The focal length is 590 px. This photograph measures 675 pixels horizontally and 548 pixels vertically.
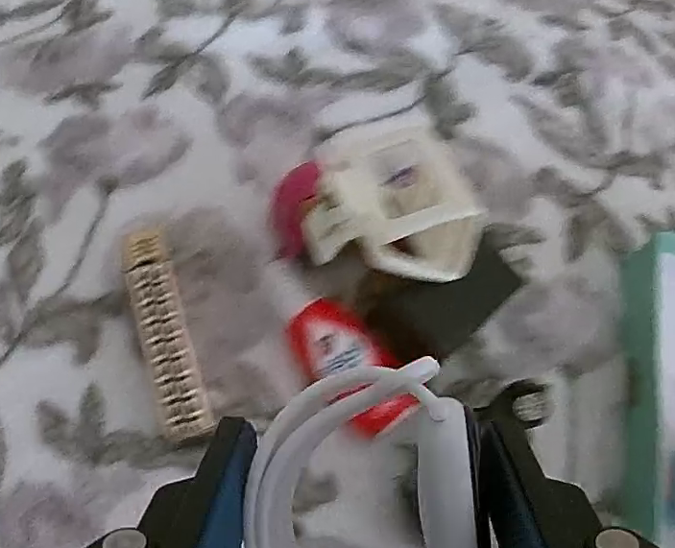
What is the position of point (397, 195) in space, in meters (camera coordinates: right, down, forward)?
(0.020, -0.026, 0.190)

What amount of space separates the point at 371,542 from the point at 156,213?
0.516 feet

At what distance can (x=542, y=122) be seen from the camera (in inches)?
11.71

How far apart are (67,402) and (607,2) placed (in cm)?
42.1

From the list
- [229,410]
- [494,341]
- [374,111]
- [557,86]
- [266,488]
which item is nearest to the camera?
[266,488]

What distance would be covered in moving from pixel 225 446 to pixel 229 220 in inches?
5.78

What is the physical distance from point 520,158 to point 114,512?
0.244m

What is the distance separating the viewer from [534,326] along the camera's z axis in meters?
0.244

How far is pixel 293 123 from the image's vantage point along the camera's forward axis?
0.273m

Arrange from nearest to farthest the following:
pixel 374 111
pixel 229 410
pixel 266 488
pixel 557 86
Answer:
pixel 266 488 → pixel 229 410 → pixel 374 111 → pixel 557 86

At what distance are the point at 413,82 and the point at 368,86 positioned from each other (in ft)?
0.084

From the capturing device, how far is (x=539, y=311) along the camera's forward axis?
248mm

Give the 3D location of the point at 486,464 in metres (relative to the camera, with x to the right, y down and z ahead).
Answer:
(0.029, 0.037, 0.108)

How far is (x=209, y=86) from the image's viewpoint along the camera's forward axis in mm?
276

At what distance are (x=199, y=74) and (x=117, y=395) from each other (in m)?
0.163

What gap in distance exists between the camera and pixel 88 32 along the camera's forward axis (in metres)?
0.272

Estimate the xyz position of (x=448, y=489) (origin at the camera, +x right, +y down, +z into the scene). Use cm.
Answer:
(2.1, 4.1, 10.5)

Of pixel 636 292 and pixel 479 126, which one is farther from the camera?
pixel 479 126

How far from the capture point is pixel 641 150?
0.998 ft

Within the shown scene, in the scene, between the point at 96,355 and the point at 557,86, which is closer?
the point at 96,355

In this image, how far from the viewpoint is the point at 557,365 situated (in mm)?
238

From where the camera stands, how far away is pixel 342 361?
0.206 metres

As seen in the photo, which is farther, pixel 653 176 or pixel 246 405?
pixel 653 176
